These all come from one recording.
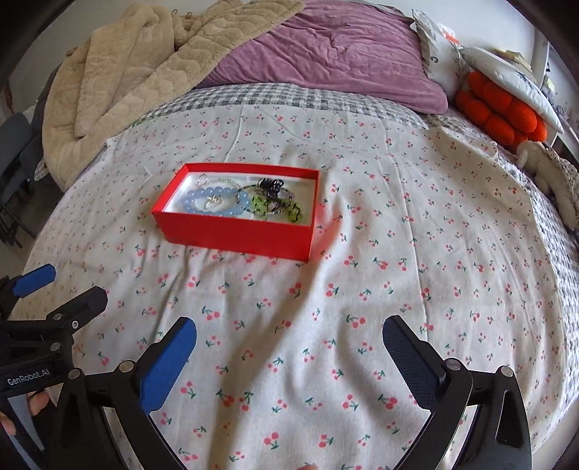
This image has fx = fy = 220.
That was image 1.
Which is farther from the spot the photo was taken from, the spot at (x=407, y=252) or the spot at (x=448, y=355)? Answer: the spot at (x=407, y=252)
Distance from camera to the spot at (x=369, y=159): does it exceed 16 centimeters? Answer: yes
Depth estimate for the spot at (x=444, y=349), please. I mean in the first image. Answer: 18.0 centimeters
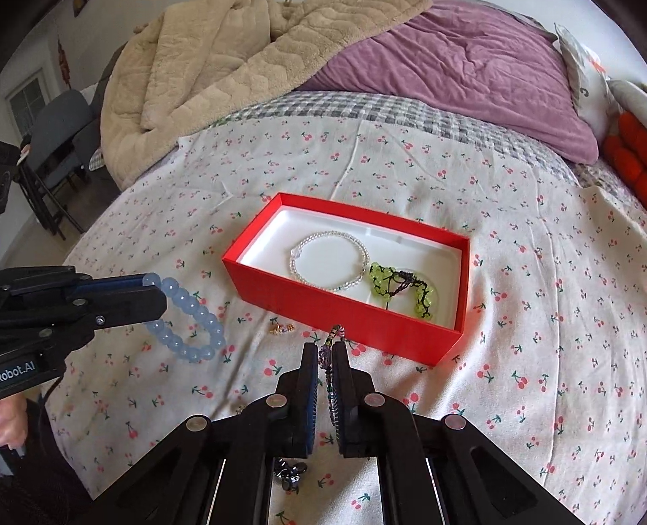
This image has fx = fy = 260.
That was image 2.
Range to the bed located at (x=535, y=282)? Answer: 20.9 centimeters
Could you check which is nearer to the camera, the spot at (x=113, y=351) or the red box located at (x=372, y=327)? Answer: the red box located at (x=372, y=327)
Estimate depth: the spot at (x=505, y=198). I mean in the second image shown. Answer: 28.9 centimeters
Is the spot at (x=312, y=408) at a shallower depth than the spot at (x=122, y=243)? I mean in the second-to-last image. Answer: yes
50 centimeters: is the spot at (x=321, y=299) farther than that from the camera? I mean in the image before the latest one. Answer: no
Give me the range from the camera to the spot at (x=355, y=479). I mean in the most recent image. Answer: 12.3 centimeters
